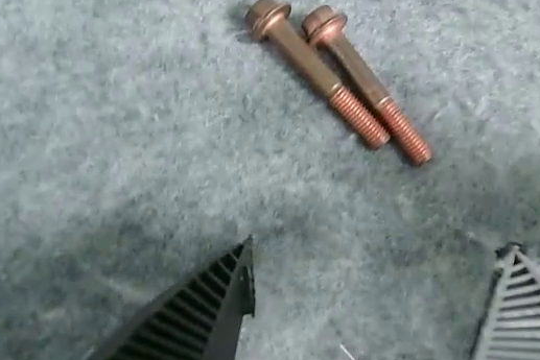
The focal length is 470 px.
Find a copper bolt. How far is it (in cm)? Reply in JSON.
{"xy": [266, 17], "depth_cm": 18.6}
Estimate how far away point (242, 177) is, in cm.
17.8
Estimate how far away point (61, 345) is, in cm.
15.0
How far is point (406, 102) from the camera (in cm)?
20.1
